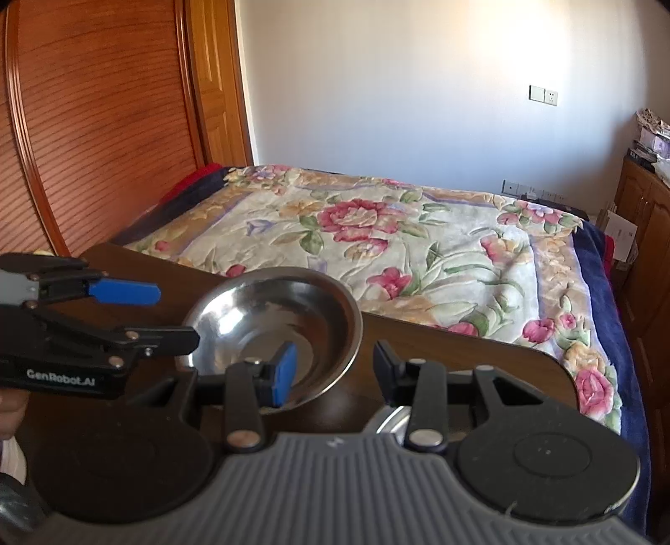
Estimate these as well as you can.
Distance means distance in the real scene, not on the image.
The distance separating the spot at (323, 154) and the spot at (165, 117) is roughly 120 centimeters.
From the viewpoint of this photo, the spot at (323, 154) is 196 centimeters away.
The distance from the camera to the spot at (529, 281) is 67 centimeters.
From the lens, the spot at (165, 117) is about 92 centimeters away.
The Euclidean distance from the spot at (224, 98) to the spot at (560, 251) measures 206 centimeters.
